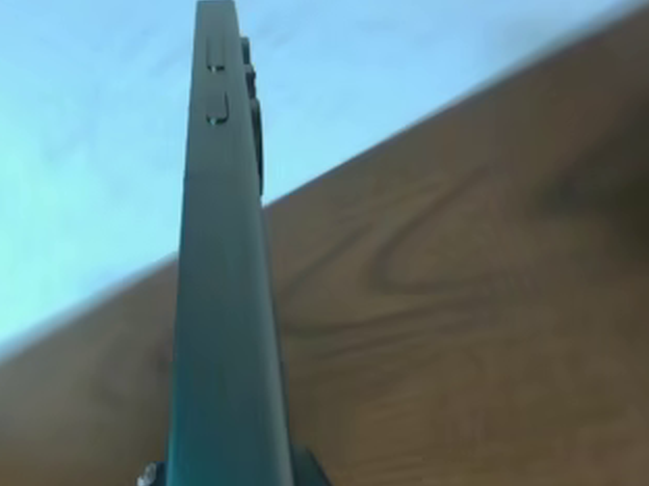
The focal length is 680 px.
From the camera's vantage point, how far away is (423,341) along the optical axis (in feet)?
1.201

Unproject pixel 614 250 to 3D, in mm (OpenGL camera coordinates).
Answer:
(127, -4, -323)

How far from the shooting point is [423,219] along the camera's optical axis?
410 mm

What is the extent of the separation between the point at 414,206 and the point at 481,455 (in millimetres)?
158

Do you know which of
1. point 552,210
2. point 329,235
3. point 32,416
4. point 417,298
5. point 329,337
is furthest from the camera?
point 32,416

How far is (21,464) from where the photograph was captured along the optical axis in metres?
0.595

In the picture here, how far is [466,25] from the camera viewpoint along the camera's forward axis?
0.408 meters

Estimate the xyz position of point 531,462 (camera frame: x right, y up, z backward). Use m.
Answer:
(0.086, -0.093, -0.299)

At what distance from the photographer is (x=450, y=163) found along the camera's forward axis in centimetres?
41.7

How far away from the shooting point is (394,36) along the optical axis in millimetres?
413

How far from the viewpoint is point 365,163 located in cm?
47.1

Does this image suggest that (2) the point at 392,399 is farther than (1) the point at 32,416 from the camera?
No

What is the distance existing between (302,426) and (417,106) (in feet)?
0.713

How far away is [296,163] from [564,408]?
262mm

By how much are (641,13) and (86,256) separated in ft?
1.455

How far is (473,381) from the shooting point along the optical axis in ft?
1.102

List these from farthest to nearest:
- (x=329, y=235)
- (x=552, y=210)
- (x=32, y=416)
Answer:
1. (x=32, y=416)
2. (x=329, y=235)
3. (x=552, y=210)

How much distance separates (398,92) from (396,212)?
0.080 m

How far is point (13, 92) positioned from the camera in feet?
1.415

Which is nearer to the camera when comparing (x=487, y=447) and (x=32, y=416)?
(x=487, y=447)

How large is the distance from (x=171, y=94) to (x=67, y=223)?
175 mm

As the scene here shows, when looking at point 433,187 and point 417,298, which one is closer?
point 417,298

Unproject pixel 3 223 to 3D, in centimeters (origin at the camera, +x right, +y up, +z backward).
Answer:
(-27.4, 1.8, -54.3)
